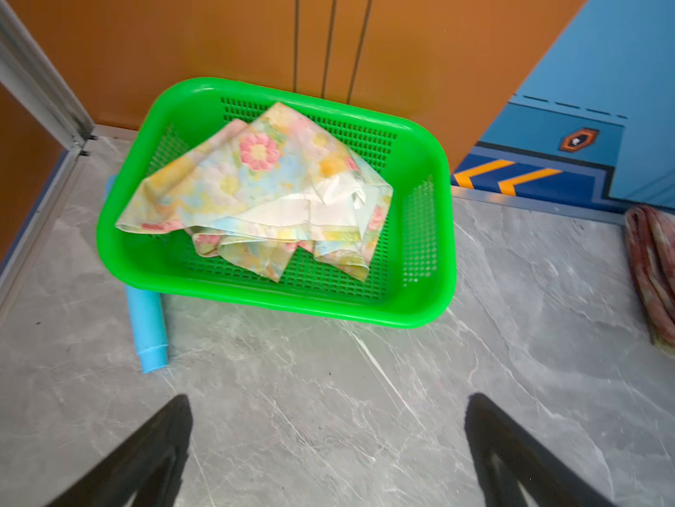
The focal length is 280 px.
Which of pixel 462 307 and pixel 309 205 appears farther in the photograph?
pixel 462 307

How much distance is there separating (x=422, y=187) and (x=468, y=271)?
0.465 feet

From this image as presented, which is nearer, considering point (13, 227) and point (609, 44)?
point (609, 44)

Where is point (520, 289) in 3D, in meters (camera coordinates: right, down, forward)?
(0.277, 0.051, 0.437)

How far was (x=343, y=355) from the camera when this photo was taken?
0.36 meters

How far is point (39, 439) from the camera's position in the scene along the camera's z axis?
0.929 ft

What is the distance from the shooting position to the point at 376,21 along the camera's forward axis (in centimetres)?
29.7

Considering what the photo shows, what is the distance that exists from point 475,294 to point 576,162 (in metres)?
0.26

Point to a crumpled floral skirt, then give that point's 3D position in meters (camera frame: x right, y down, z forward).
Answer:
[260, 188], at (-0.098, -0.077, 0.355)

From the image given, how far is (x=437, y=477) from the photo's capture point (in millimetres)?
330

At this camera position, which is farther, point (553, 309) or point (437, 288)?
point (553, 309)

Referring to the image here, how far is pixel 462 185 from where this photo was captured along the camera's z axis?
1.704 feet

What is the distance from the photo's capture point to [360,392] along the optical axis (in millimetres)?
348

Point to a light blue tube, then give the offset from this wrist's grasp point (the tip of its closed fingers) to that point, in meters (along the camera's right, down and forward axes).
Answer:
[148,328], offset (-0.205, 0.028, 0.213)

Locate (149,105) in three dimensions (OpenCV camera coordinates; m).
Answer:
(-0.278, -0.204, 0.408)

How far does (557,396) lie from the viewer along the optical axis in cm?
38.6

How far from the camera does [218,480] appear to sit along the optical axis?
0.971ft

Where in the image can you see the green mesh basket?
(435,220)

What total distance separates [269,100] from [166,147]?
142 millimetres

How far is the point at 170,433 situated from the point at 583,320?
1.799 feet
